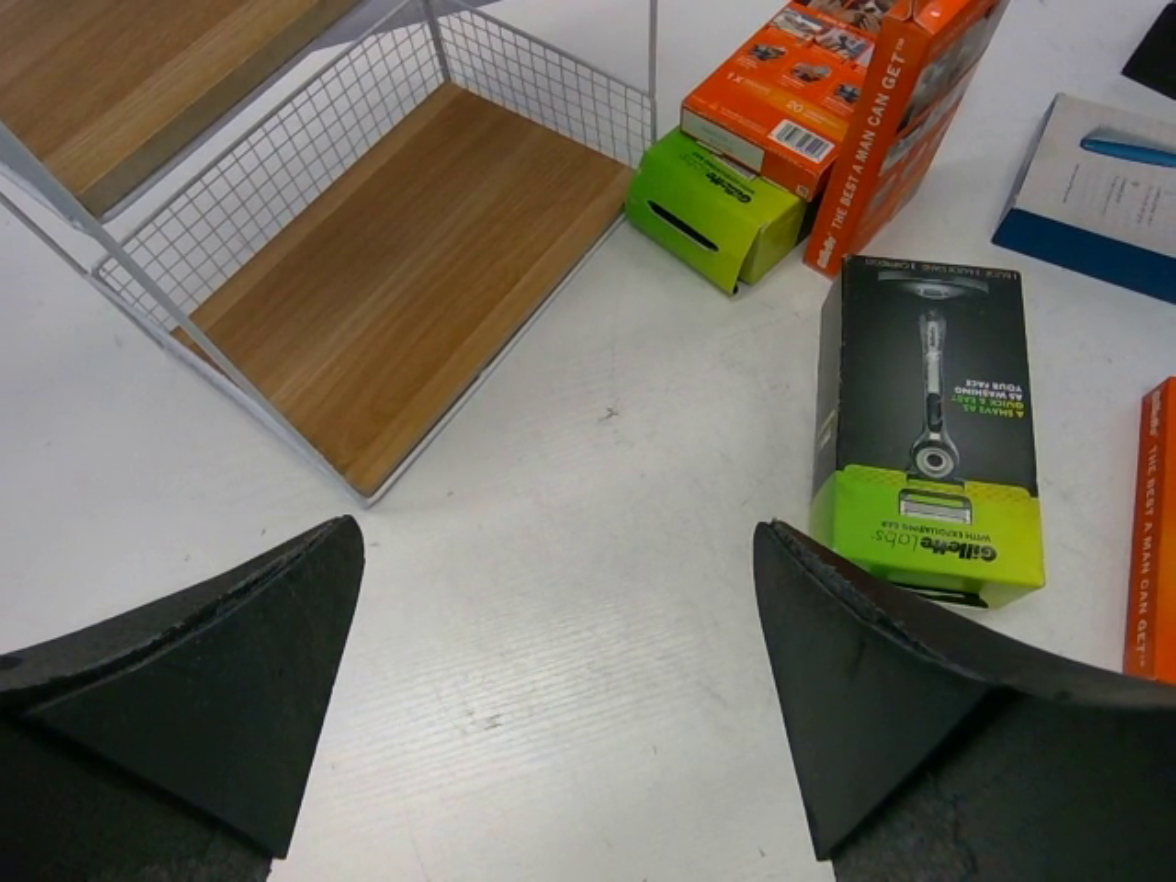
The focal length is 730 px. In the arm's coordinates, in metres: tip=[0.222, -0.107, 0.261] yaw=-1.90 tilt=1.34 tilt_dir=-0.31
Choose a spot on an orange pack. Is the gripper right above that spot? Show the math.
Orange pack: pixel (1149, 656)
Going straight down, the gripper lands at: (608, 693)
Error right in the picture ≈ 0.261 m
Error up in the picture ≈ 0.015 m
Picture right, in the arm's axes = (cos(yaw), sin(yaw)) = (cos(-1.90), sin(-1.90)) = (-0.323, -0.946)
Picture up, in the arm's axes = (-sin(yaw), cos(yaw)) = (0.946, -0.323)
Move = error right * picture right + error up * picture up = 0.261 * (-0.323, -0.946) + 0.015 * (0.946, -0.323) = (-0.070, -0.252) m
Goal = tip + move = (0.222, -0.107) + (-0.070, -0.252) = (0.152, -0.359) m
Length of the move = sqrt((-0.070)^2 + (-0.252)^2) = 0.262 m
Lined up (within 0.02 m)? 0.262 >= 0.02, so no
